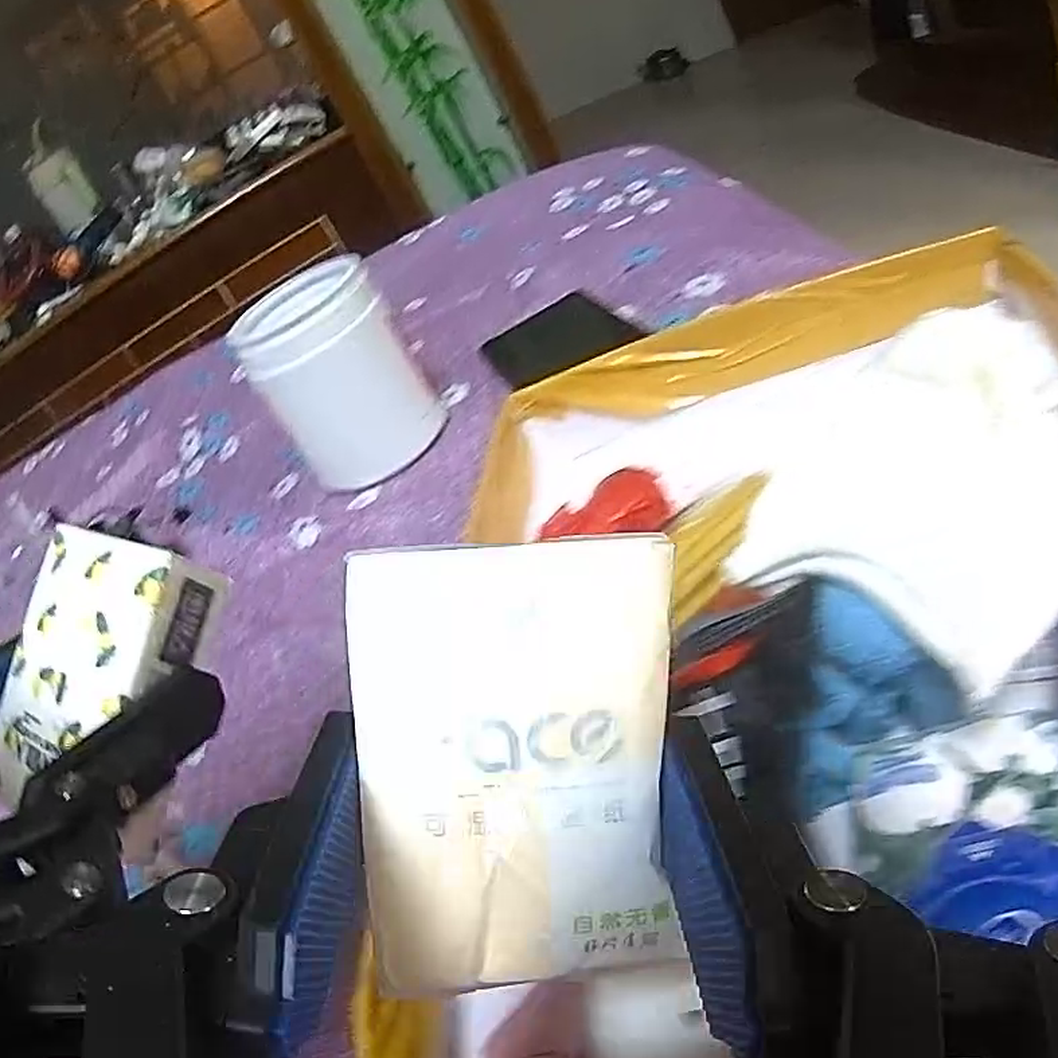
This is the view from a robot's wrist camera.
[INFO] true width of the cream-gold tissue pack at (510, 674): 4 cm.
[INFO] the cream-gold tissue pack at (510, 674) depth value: 11 cm.
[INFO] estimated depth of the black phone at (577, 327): 48 cm.
